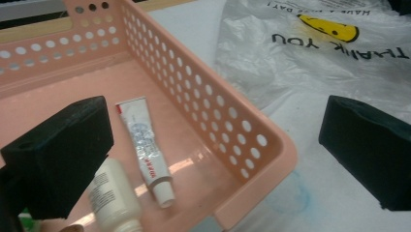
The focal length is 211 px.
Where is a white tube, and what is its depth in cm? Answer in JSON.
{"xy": [145, 149], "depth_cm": 19.1}
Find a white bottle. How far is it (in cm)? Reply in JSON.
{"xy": [113, 198], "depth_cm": 14.9}
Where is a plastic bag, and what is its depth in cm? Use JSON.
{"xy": [334, 53], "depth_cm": 34.4}
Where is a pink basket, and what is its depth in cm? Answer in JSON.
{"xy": [228, 126], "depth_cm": 17.0}
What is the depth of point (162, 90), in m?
0.258
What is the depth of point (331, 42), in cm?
36.0
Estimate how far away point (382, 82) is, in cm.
30.7
